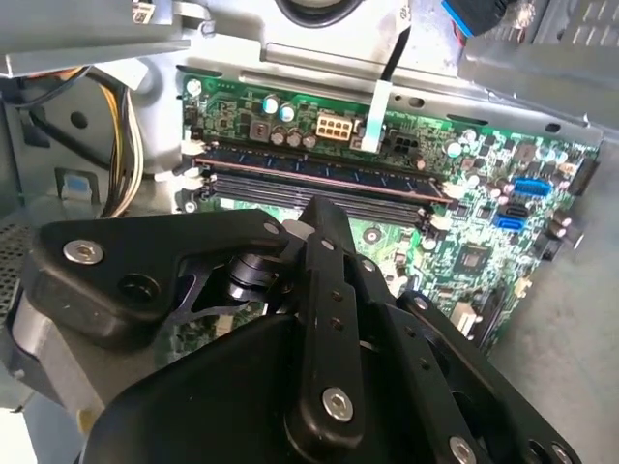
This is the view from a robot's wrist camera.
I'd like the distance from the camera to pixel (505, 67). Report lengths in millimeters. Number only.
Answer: 161
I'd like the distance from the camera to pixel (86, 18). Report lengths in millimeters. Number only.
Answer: 112
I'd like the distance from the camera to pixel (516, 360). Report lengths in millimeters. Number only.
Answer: 275
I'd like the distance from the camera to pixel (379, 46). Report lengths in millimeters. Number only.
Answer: 210
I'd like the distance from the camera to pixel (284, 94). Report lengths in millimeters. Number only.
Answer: 209
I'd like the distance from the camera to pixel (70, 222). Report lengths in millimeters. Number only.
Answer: 74
